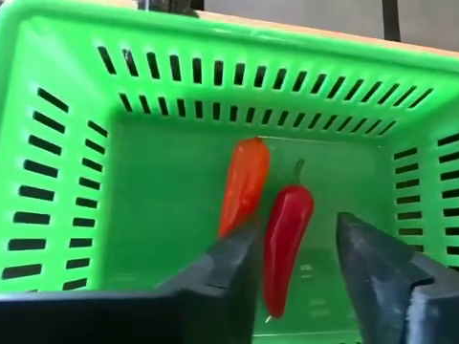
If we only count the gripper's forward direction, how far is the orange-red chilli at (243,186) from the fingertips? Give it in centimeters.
1.7cm
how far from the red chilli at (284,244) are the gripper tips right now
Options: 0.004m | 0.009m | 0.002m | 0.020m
0.020m
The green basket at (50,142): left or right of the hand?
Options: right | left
left
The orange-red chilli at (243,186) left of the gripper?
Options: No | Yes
Yes
